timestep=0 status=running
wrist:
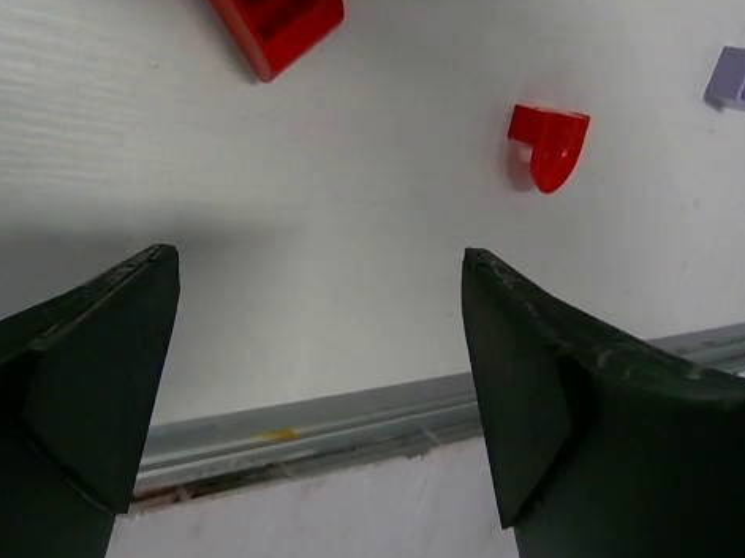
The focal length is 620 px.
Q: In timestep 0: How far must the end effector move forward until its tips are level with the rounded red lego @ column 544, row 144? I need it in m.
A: 0.114
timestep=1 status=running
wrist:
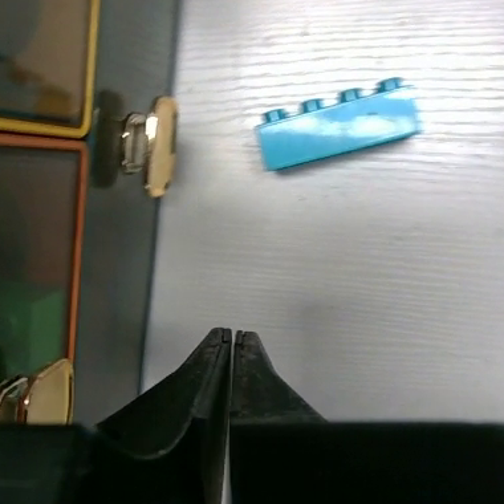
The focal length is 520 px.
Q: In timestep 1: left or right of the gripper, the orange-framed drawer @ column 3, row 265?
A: left
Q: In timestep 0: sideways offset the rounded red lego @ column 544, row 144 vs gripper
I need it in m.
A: right by 0.098
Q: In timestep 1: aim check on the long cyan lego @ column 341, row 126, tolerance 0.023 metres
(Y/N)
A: N
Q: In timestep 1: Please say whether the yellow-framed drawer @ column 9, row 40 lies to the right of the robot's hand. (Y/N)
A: N
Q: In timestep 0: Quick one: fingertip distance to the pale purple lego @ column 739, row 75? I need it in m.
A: 0.344
